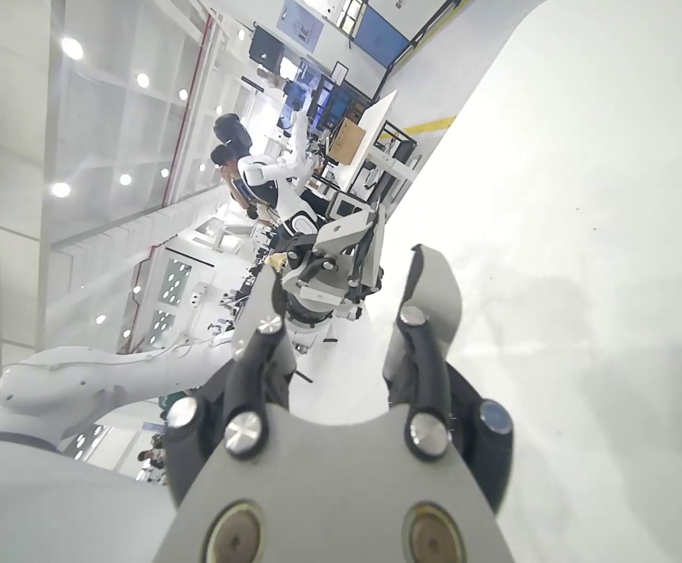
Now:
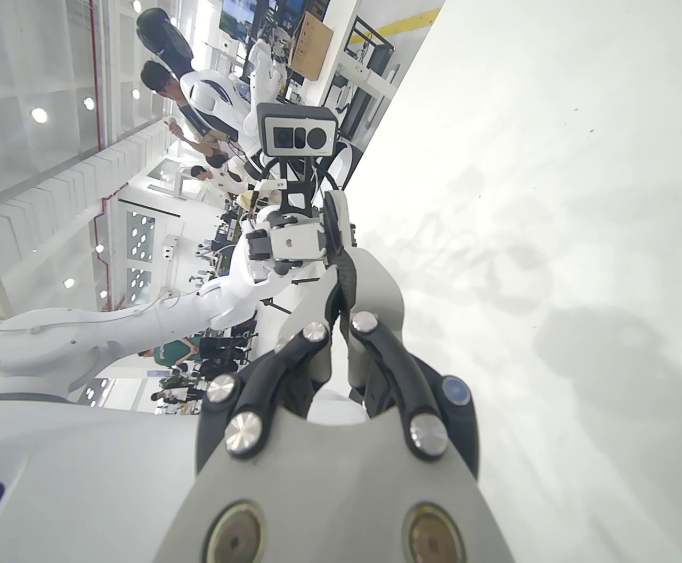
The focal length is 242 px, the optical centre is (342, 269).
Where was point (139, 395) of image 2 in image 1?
[127, 452]
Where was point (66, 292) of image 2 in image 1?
[94, 328]
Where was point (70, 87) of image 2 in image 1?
[154, 160]
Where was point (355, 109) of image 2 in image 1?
[381, 186]
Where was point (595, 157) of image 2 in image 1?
[599, 254]
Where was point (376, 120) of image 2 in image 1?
[399, 197]
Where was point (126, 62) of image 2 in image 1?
[200, 145]
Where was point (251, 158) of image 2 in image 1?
[285, 222]
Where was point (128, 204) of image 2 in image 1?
[172, 252]
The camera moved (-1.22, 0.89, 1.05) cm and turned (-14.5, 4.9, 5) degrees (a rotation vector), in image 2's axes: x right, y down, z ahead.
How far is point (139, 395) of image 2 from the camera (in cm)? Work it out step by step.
Same point in image 1: (127, 452)
Lens distortion: too large to triangulate
Depth by eye ≈ 391.2 cm
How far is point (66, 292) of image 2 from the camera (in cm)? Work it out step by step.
Same point in image 1: (94, 328)
Lens distortion: too large to triangulate
Depth by eye ≈ 429.1 cm
